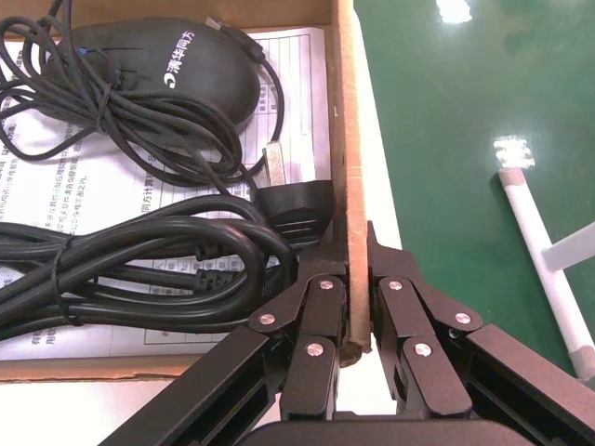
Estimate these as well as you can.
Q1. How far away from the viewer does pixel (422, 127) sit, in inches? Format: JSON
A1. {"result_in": 38.8}

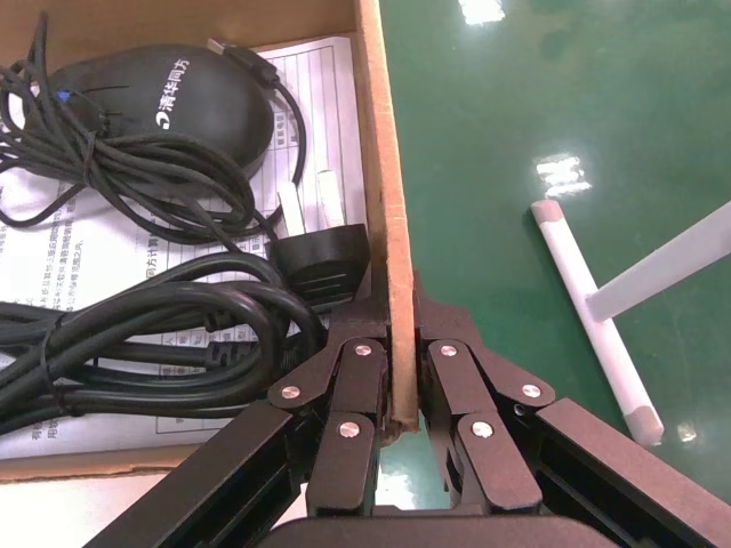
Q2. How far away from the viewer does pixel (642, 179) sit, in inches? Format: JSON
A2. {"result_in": 42.4}

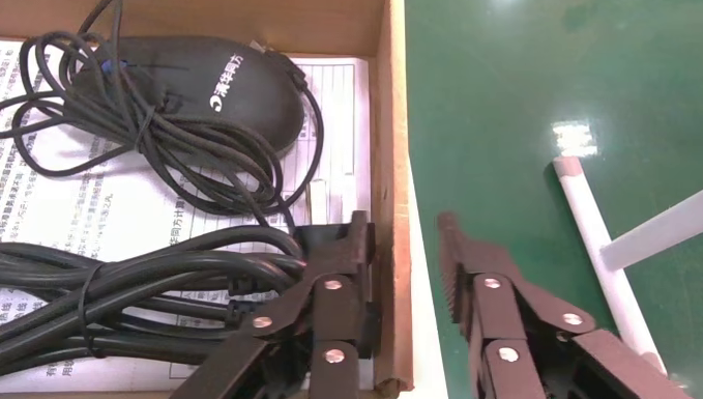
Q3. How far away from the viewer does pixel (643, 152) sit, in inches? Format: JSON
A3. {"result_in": 39.5}

